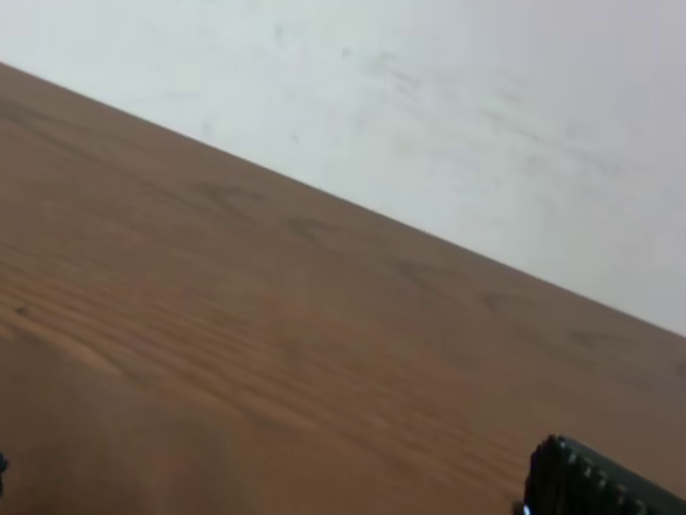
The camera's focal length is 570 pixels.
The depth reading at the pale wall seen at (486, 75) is 0.57 m.
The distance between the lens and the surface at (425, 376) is 0.43 m.
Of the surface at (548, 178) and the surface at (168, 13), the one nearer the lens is the surface at (168, 13).
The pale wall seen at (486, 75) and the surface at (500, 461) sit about 0.36 m from each other.
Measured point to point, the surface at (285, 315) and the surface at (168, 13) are 0.32 m apart.
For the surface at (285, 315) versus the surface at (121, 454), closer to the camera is the surface at (121, 454).
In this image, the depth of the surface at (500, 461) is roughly 0.39 m.
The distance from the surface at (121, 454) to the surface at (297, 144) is 0.40 m.
